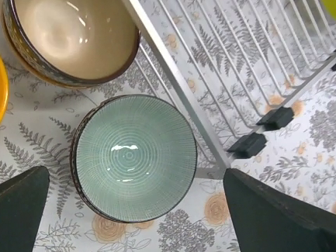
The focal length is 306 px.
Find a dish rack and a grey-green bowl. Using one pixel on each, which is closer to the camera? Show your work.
Dish rack: at (222, 36), depth ≈ 40.2 cm
Grey-green bowl: at (134, 157), depth ≈ 29.2 cm
Depths: 29.2 < 40.2
Answer: grey-green bowl
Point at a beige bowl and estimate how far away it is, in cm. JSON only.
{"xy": [71, 15], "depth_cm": 27.3}
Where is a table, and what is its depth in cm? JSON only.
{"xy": [330, 128], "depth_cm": 49.7}
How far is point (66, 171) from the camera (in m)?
0.31
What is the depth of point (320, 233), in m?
0.07
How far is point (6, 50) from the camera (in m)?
0.29
